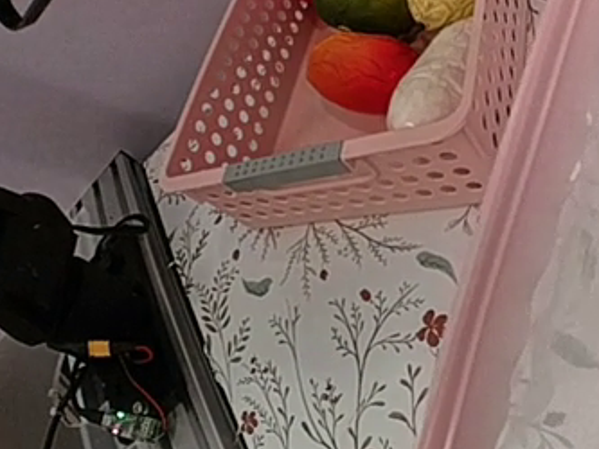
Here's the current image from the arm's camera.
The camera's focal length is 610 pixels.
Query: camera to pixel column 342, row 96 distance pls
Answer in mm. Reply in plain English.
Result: 393 mm.
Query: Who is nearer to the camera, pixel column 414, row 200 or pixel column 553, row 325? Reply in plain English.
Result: Pixel column 553, row 325 is nearer.
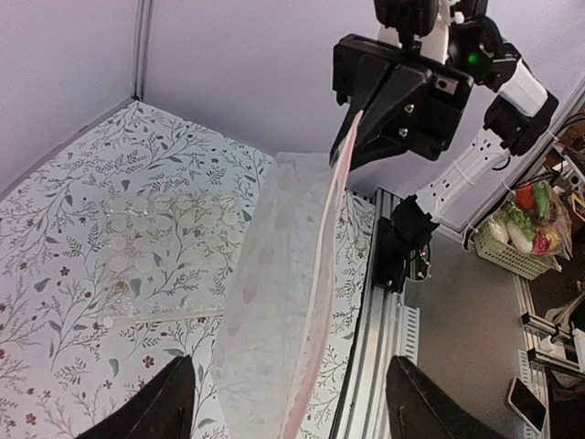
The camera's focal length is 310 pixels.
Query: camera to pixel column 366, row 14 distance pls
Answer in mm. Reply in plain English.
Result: 535 mm.
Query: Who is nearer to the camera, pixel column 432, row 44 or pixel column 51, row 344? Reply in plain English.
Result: Pixel column 432, row 44 is nearer.
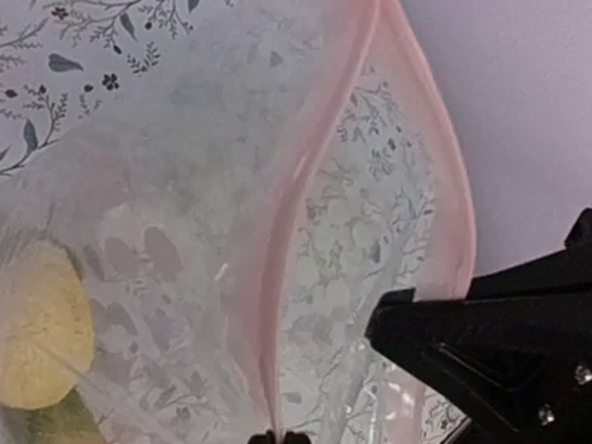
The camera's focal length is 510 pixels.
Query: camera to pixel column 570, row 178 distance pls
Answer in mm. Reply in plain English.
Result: 662 mm.
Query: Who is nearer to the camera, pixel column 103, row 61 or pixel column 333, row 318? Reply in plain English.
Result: Pixel column 103, row 61 is nearer.
